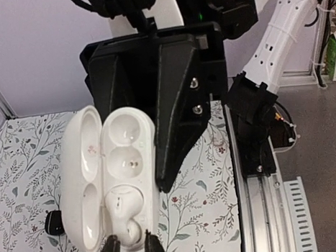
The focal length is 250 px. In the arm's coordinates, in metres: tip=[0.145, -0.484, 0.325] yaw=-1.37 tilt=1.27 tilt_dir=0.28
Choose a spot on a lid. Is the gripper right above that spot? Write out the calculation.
Lid: at (80, 173)
Going straight down, the gripper lands at: (132, 244)
Offset right in the picture: about -0.016 m
Offset up in the picture: about 0.022 m
Picture right, in the arm's axes = (cos(yaw), sin(yaw)) = (cos(-1.37), sin(-1.37)) = (0.199, -0.980)
Picture up, in the arm's axes = (-sin(yaw), cos(yaw)) = (0.980, 0.199)
Move = offset right * picture right + offset up * picture up = -0.016 * (0.199, -0.980) + 0.022 * (0.980, 0.199) = (0.018, 0.020) m
Goal = tip + move = (0.145, -0.484) + (0.018, 0.020) = (0.163, -0.464) m
Length of the move = sqrt(0.018^2 + 0.020^2) = 0.027 m
Lined up (within 0.02 m)? 0.027 >= 0.02, so no
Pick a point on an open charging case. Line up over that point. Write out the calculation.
Open charging case: at (127, 166)
Going straight down, the gripper lands at: (132, 244)
Offset right in the picture: about 0.001 m
Offset up in the picture: about 0.030 m
Picture right, in the arm's axes = (cos(yaw), sin(yaw)) = (cos(-1.37), sin(-1.37)) = (0.199, -0.980)
Picture up, in the arm's axes = (-sin(yaw), cos(yaw)) = (0.980, 0.199)
Move = offset right * picture right + offset up * picture up = 0.001 * (0.199, -0.980) + 0.030 * (0.980, 0.199) = (0.030, 0.005) m
Goal = tip + move = (0.145, -0.484) + (0.030, 0.005) = (0.175, -0.479) m
Length of the move = sqrt(0.030^2 + 0.005^2) = 0.030 m
Lined up already (within 0.02 m)? 0.030 >= 0.02, so no
